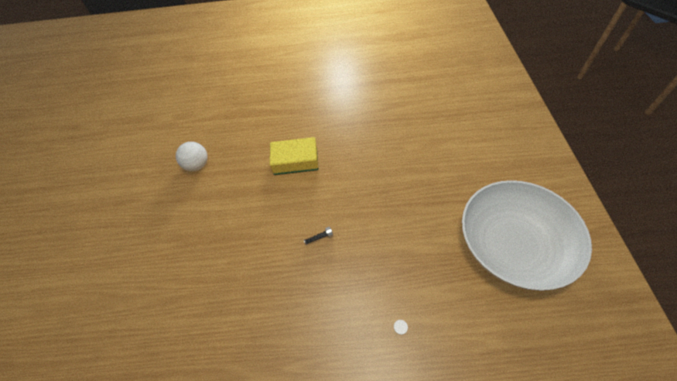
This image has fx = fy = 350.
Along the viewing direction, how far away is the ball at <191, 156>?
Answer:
0.657 m
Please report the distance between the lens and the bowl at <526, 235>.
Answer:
0.568 m
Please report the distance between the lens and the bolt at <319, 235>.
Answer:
0.583 m
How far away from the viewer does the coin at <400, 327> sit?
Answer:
0.507 m
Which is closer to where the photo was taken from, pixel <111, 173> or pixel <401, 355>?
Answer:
Pixel <401, 355>
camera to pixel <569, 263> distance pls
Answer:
0.516 m
